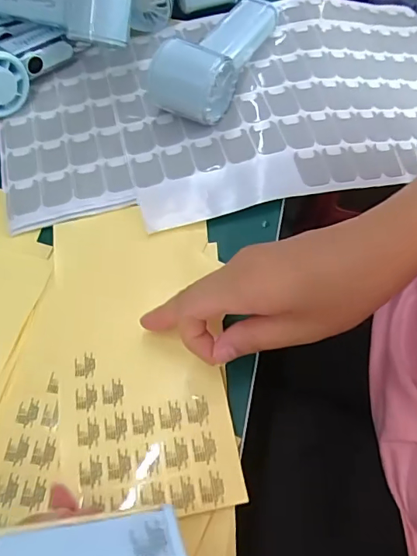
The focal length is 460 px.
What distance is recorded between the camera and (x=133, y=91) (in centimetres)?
42.2

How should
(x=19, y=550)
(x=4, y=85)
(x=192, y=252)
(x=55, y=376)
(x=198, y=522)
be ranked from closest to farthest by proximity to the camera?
1. (x=19, y=550)
2. (x=198, y=522)
3. (x=55, y=376)
4. (x=192, y=252)
5. (x=4, y=85)

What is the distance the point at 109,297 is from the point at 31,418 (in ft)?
0.307

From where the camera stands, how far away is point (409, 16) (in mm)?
510

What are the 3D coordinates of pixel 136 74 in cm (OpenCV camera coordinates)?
(-7.0, -19.7, 43.6)

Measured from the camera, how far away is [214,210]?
358 mm

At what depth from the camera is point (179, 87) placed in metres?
0.377

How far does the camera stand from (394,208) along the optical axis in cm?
26.6

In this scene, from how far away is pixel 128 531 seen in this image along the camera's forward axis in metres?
0.190

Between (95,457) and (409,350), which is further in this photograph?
(409,350)

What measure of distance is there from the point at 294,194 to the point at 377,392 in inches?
6.96

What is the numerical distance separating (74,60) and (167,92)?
0.428ft

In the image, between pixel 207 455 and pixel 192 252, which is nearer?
pixel 207 455

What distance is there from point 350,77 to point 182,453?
0.368 metres

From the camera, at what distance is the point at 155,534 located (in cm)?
19.0

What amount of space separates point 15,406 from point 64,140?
0.229m

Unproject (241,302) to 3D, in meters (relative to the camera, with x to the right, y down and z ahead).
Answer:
(0.017, 0.012, 0.241)

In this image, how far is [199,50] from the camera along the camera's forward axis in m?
0.367

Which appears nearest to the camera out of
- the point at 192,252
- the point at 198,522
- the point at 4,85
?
the point at 198,522

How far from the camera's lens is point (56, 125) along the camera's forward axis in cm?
41.2

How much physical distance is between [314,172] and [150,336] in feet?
0.622

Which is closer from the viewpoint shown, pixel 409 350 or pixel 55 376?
pixel 55 376

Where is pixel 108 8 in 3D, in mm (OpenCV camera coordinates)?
(-87, -234, 389)
